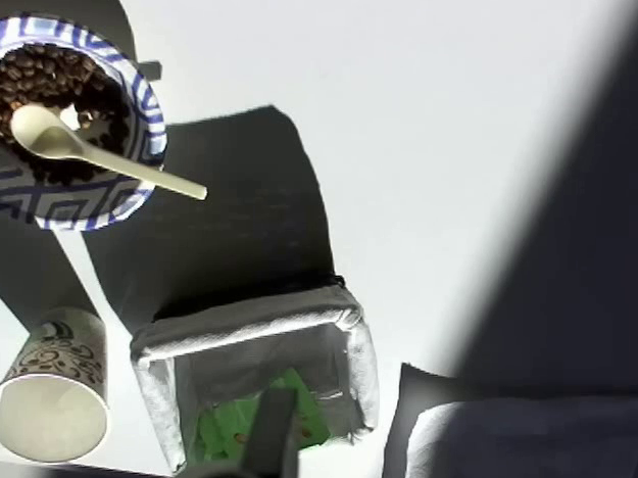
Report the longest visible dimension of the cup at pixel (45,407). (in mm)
117 mm
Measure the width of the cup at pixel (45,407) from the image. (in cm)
8.0 cm
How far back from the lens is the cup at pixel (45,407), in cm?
59.9 cm
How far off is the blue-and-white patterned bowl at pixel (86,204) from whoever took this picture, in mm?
547 mm
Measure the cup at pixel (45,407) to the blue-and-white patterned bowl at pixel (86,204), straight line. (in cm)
16.9 cm
